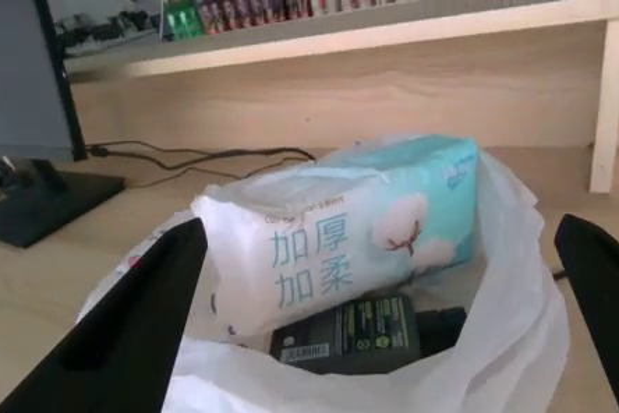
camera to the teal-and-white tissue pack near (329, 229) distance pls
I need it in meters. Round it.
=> Approximately 0.28 meters
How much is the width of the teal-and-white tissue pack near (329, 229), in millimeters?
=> Approximately 94 millimeters
